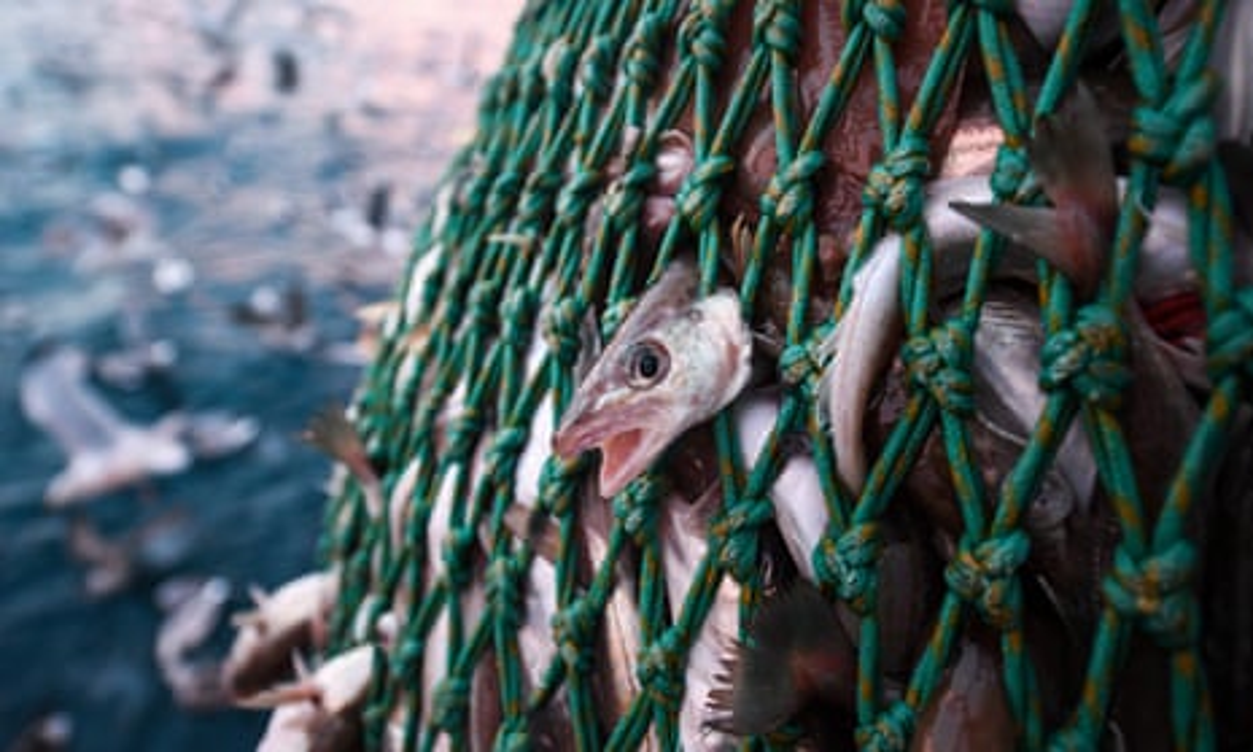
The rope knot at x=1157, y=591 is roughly 1.5 in across.
